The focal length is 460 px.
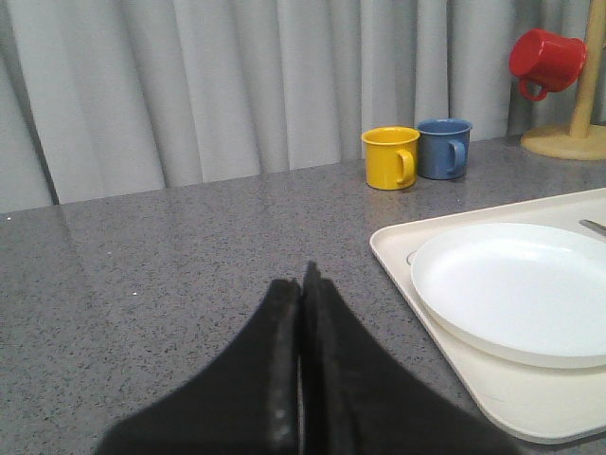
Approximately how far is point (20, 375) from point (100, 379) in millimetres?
68

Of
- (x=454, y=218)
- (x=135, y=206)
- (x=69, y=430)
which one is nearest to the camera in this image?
(x=69, y=430)

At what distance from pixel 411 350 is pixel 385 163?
312 millimetres

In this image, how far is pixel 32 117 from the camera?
0.656 metres

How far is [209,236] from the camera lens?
553mm

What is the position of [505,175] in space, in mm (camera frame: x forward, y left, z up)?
(643, -277, 42)

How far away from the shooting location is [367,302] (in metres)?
0.407

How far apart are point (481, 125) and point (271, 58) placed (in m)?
0.364

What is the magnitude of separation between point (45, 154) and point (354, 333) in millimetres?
686

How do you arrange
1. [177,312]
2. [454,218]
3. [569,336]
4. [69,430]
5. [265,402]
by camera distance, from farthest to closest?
[454,218] > [177,312] > [569,336] > [69,430] > [265,402]

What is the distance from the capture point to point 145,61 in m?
0.653

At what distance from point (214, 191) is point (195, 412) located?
636mm

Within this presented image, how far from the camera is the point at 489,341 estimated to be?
325 millimetres

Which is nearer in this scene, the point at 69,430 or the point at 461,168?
the point at 69,430

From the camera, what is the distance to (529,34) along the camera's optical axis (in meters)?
0.655

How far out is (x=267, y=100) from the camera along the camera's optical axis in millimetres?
707

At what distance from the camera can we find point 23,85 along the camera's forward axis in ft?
2.099

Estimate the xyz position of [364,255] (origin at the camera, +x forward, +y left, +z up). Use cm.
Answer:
(48.1, -6.2, -5.1)

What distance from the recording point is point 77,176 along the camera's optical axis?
67.8 cm

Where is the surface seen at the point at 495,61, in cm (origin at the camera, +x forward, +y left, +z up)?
(73.4, -30.1, 22.8)

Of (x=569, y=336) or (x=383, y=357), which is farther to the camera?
(x=569, y=336)

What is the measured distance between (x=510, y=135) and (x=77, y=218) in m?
0.696
